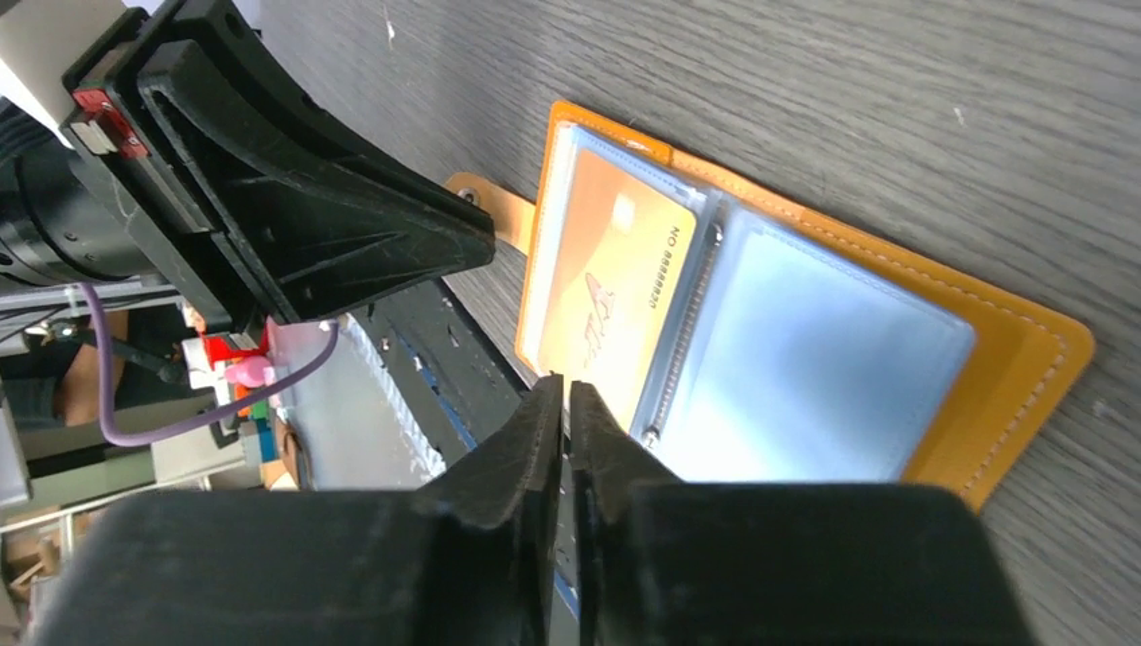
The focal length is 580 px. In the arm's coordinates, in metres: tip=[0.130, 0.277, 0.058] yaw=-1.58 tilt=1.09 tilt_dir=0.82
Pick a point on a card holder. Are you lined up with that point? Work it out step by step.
Card holder: at (1032, 353)
Going straight down, the gripper lands at: (662, 367)
Gap right in the image ≈ 0.084 m
Gap up in the image ≈ 0.023 m
Image right, in the arm's axes = (cos(yaw), sin(yaw)) = (cos(-1.58), sin(-1.58)) = (-0.009, -1.000)
Image up, in the arm's axes = (-sin(yaw), cos(yaw)) = (1.000, -0.009)
Move = gap right × image right + gap up × image up = 0.084 × (-0.009, -1.000) + 0.023 × (1.000, -0.009) = (0.022, -0.084) m
Target = tip + move = (0.130, 0.277) + (0.022, -0.084) = (0.152, 0.193) m
Distance to move = √(0.022² + (-0.084)²) = 0.087 m
Lined up (within 0.02 m)? 0.087 ≥ 0.02, so no
